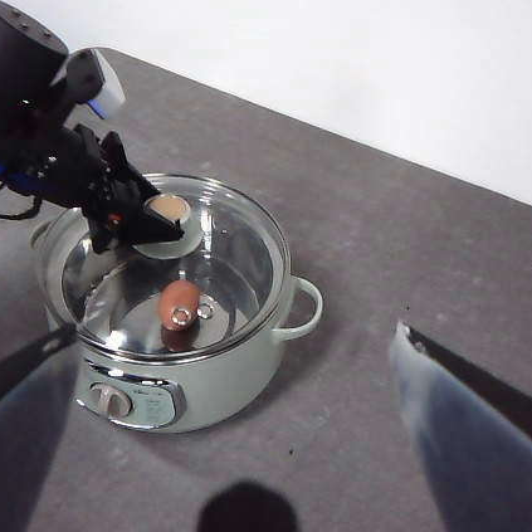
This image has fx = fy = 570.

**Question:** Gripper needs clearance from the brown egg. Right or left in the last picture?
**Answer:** right

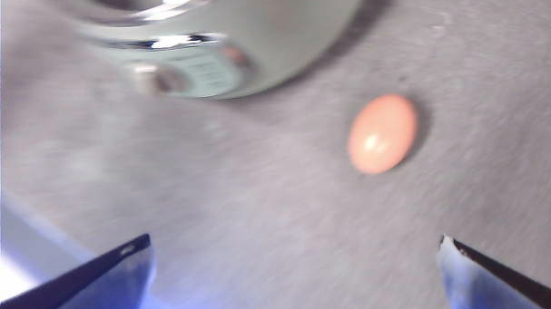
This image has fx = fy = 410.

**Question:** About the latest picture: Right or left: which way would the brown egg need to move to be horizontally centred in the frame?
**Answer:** left

